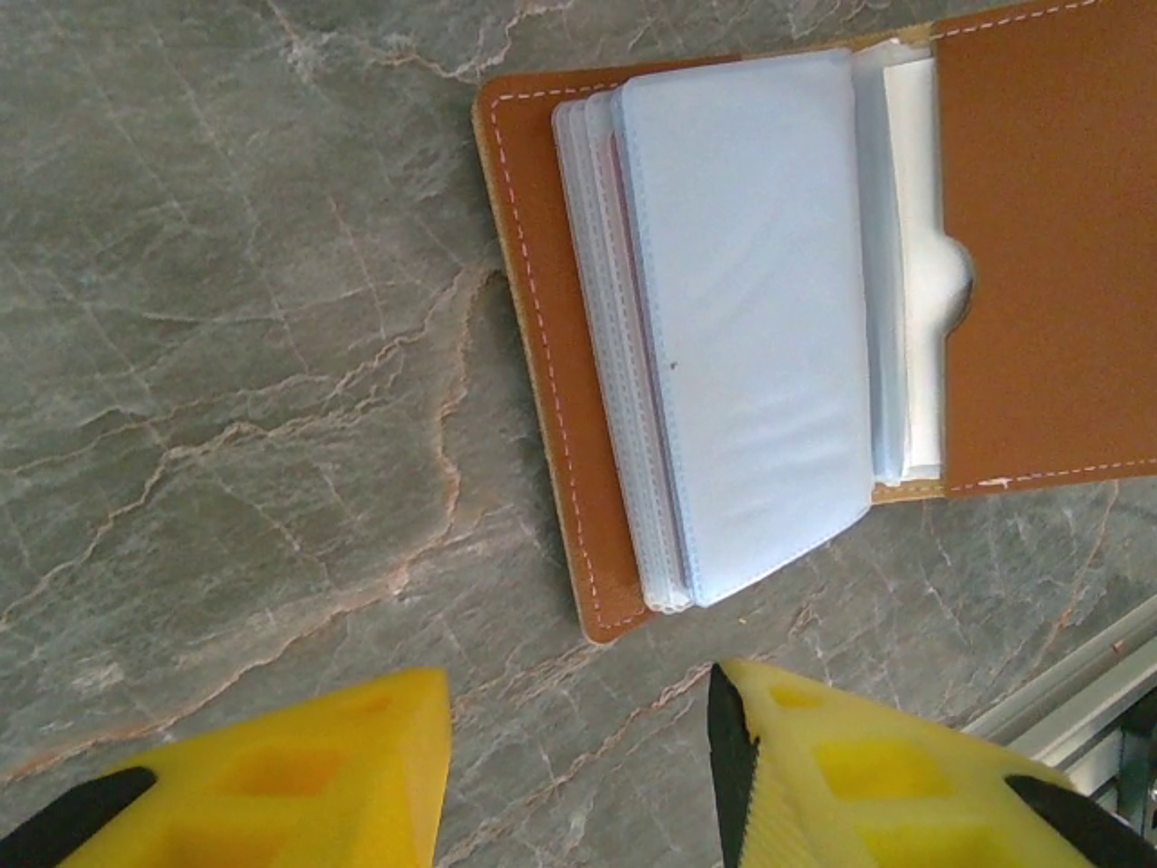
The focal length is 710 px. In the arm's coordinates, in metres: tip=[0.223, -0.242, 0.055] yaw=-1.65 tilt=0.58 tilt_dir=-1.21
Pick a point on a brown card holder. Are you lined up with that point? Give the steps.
Brown card holder: at (1045, 82)
Where the gripper would land: (456, 580)
Error right in the picture ≈ 0.116 m
Error up in the picture ≈ 0.090 m
Picture right, in the arm's axes = (cos(yaw), sin(yaw)) = (cos(-1.65), sin(-1.65)) = (-0.079, -0.997)
Picture up, in the arm's axes = (-sin(yaw), cos(yaw)) = (0.997, -0.079)
Move = error right * picture right + error up * picture up = 0.116 * (-0.079, -0.997) + 0.090 * (0.997, -0.079) = (0.081, -0.123) m
Goal = tip + move = (0.223, -0.242) + (0.081, -0.123) = (0.304, -0.365) m
Distance to move = sqrt(0.081^2 + (-0.123)^2) = 0.147 m
Lined up (within 0.02 m)? 0.147 >= 0.02, so no
